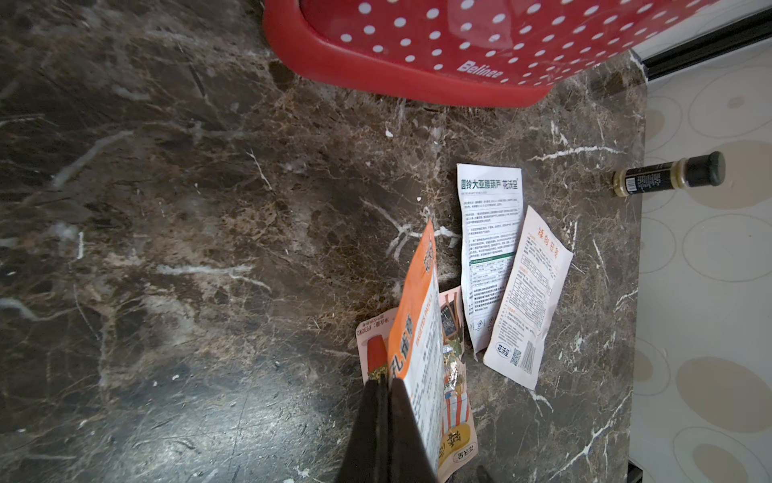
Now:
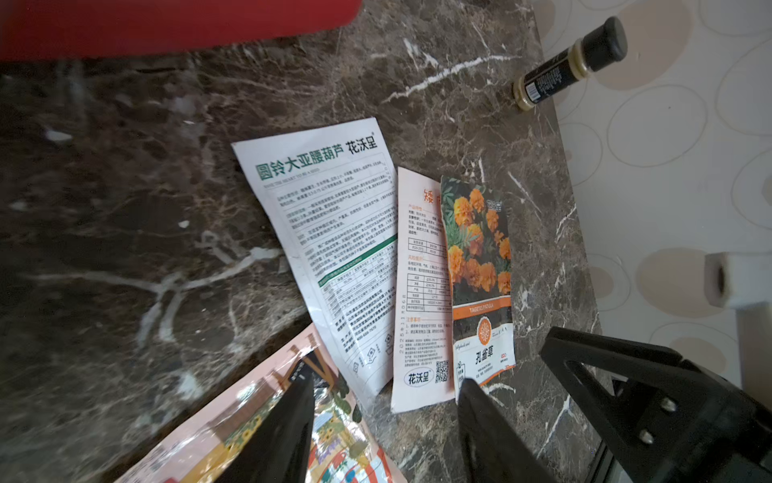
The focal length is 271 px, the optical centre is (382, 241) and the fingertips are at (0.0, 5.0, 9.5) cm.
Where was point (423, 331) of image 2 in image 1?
[514, 321]
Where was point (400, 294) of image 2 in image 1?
[508, 290]
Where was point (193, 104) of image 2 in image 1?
[440, 133]
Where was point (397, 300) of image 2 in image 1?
[504, 294]
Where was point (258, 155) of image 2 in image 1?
[462, 173]
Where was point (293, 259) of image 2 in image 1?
[464, 242]
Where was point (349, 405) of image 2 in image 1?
[461, 349]
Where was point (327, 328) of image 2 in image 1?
[465, 293]
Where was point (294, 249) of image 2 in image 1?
[465, 236]
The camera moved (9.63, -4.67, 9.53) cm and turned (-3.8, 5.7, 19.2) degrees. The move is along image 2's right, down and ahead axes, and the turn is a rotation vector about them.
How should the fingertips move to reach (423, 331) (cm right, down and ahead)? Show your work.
In image 1: (514, 321)
Lens distortion: small
Without the rotation = (514, 321) rotated by (3.8, -5.7, -19.2) degrees = (496, 258)
Parallax in x = 496 - 423 = 73 px
Pixels from centre = 496 - 382 = 114 px
Depth = (focal length * move right - pixels from centre * move ahead) / parallax = (271 * 9.63 - 114 * 9.53) / 73 = (2609.73 - 1086.42) / 73 = 1523.31 / 73 = 20.9 cm
Right of the camera ~ 3.2 cm
Down from the camera ~ 6.5 cm
Offset = (right, down, depth) - fingertips = (3.2, 6.5, 20.9) - (0.0, 5.0, 9.5) = (3.2, 1.5, 11.4) cm
Would the fingertips close on that exact spot? no
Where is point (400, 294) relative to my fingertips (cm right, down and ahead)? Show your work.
In image 1: (508, 290)
Lens distortion: small
Without the rotation = (508, 290) rotated by (3.8, -5.7, -19.2) degrees = (482, 233)
Parallax in x = 482 - 400 = 82 px
Pixels from centre = 482 - 382 = 100 px
Depth = (focal length * move right - pixels from centre * move ahead) / parallax = (271 * 9.63 - 100 * 9.53) / 82 = (2609.73 - 953) / 82 = 1656.73 / 82 = 20.2 cm
Right of the camera ~ 1.4 cm
Down from the camera ~ 3.7 cm
Offset = (right, down, depth) - fingertips = (1.4, 3.7, 20.2) - (0.0, 5.0, 9.5) = (1.4, -1.3, 10.7) cm
Would the fingertips close on that exact spot? no
